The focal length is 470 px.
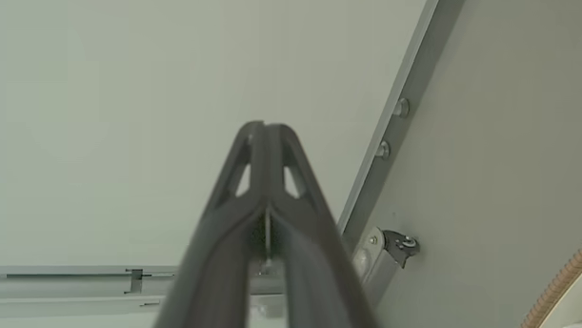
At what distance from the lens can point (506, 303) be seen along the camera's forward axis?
2.260 feet

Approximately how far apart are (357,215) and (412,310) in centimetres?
23.7

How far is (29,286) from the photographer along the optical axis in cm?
88.8

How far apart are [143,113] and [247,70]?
184mm

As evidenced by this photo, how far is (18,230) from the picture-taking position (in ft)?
2.710

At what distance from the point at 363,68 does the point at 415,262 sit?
36.9 centimetres

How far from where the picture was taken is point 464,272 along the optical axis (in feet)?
2.517

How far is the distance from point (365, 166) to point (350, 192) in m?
0.070

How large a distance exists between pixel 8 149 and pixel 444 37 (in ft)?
2.459

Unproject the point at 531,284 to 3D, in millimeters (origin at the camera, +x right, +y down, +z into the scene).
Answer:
(308, 151, 648)

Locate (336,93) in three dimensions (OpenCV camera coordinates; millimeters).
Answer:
(80, -124, 810)

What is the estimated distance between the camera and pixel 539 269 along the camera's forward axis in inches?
25.00

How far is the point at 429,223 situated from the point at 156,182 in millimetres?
486

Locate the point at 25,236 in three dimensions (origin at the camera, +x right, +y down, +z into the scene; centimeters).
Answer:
(-48.9, 13.5, 84.2)

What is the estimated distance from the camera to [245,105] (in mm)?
777

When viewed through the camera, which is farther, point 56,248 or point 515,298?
point 56,248

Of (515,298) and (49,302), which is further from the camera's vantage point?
(49,302)

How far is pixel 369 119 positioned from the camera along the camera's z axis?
0.865 metres

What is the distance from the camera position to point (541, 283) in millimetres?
633

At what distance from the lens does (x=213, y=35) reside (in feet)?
2.231

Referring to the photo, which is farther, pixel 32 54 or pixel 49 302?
pixel 49 302
